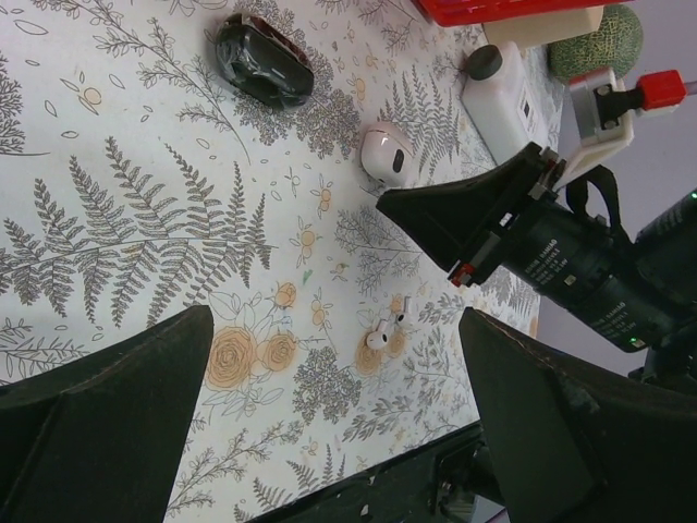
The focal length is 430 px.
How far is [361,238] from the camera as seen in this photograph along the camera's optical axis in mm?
354

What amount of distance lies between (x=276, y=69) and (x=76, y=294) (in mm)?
159

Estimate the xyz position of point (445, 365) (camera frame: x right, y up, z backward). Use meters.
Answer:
(0.122, -0.115, -0.491)

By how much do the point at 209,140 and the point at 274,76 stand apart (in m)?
0.05

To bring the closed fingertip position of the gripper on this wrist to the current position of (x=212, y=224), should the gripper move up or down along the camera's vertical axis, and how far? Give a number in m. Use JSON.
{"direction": "up", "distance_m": 0.042}

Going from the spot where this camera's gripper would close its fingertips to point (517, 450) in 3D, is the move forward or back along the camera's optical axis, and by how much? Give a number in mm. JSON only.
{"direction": "back", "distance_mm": 47}

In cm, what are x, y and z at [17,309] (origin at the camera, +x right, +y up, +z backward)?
(-13.8, -1.9, -18.1)

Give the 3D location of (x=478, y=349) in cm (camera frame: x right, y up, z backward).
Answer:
(4.3, -2.6, -13.2)

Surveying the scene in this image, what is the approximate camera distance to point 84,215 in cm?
19.8

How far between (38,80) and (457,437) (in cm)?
53.5

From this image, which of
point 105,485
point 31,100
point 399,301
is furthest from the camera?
point 399,301

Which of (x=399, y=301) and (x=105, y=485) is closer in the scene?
(x=105, y=485)

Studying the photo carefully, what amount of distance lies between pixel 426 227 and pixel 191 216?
172 millimetres

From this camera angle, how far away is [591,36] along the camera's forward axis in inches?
23.46

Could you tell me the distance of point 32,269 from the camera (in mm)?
184

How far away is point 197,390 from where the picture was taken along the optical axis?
0.14 meters

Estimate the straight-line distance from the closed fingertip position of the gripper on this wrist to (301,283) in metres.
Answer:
0.16

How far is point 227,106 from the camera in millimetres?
250

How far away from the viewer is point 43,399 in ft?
0.22

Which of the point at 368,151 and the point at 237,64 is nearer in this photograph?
the point at 237,64

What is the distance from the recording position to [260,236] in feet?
0.90

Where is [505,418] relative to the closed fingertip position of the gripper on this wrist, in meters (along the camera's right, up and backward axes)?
(0.045, -0.022, 0.039)

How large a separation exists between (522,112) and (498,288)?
232mm

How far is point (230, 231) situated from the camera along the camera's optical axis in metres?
0.26

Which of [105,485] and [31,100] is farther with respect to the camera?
[31,100]

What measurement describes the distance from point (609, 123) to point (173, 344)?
24.8cm

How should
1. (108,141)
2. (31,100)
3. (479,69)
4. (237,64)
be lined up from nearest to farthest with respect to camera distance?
(31,100)
(108,141)
(237,64)
(479,69)
